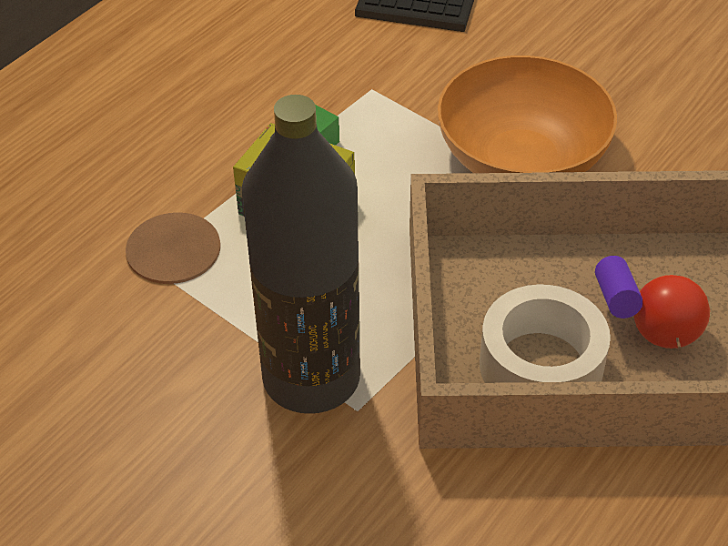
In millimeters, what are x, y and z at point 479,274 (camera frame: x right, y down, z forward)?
(110, 1, 1220)

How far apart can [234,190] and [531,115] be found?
328 millimetres

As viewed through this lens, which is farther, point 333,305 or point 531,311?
point 531,311

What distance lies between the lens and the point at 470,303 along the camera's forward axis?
1195 millimetres

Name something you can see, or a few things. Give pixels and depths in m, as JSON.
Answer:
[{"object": "coaster", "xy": [173, 247], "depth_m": 1.244}, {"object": "bottle", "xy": [304, 263], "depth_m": 0.972}]

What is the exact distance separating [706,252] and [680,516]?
0.300m

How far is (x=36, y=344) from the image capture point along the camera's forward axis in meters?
1.171

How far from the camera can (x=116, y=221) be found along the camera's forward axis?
4.183 feet

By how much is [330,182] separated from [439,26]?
58.7cm

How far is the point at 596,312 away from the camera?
1.124m

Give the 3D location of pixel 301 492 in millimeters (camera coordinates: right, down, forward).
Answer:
(-52, 183, 1063)

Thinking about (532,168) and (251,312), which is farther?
(532,168)

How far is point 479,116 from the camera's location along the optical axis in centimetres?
135.4

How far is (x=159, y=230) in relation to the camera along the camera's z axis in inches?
49.60

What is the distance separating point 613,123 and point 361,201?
0.865 feet

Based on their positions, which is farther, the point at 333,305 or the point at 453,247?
the point at 453,247

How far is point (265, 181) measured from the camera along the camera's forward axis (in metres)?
0.941

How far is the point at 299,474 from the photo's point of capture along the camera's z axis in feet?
3.525
